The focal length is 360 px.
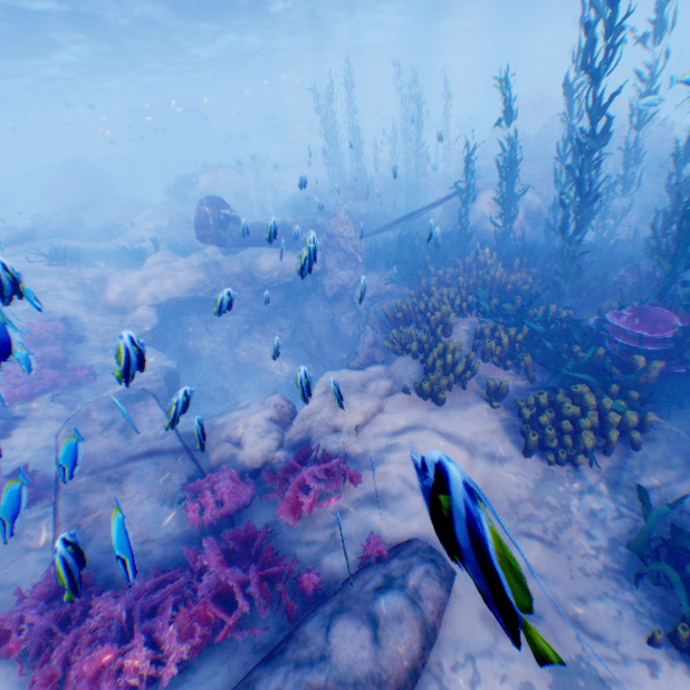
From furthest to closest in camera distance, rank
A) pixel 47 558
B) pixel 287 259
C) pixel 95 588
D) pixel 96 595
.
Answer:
1. pixel 287 259
2. pixel 47 558
3. pixel 95 588
4. pixel 96 595

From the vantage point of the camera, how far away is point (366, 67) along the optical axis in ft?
190

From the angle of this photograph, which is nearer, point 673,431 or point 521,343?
point 673,431

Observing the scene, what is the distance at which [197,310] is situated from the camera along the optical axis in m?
16.2

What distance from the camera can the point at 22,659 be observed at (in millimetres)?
4261

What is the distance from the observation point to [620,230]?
1487 centimetres

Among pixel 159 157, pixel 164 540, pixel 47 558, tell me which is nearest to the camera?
pixel 164 540

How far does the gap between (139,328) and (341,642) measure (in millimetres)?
13544

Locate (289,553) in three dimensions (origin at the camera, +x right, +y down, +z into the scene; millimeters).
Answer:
(-813, 3053, 5235)

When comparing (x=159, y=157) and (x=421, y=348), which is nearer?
(x=421, y=348)

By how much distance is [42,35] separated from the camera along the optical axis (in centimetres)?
2299

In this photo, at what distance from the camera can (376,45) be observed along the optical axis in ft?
138

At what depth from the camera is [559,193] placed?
7.82 metres

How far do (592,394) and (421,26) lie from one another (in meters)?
45.4

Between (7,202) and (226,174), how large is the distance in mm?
33562

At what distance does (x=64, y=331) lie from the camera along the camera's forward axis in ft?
42.2

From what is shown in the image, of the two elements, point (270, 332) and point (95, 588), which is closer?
point (95, 588)

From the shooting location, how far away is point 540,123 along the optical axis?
30.2 meters

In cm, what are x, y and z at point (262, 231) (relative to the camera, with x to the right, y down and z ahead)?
(-343, -472, 1485)

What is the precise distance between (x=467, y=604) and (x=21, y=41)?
38022mm

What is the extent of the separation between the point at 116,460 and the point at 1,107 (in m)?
62.7

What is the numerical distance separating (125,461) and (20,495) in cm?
293

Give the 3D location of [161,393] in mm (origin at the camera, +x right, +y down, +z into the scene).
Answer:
(-5388, 1428, 10419)
